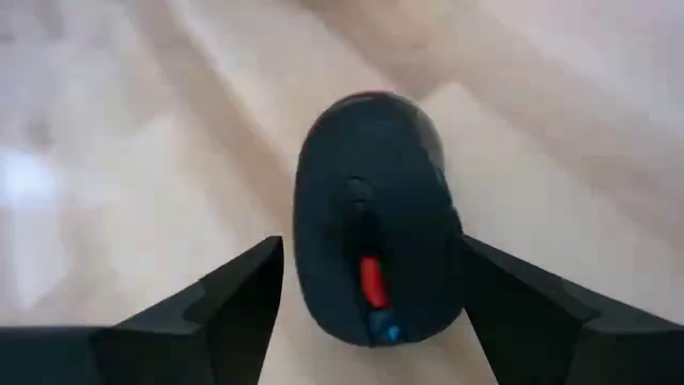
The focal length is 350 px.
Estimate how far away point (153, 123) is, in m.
0.223
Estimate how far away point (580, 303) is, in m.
0.064
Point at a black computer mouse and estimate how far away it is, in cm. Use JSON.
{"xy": [378, 231], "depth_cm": 10.3}
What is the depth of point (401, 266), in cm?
10.4
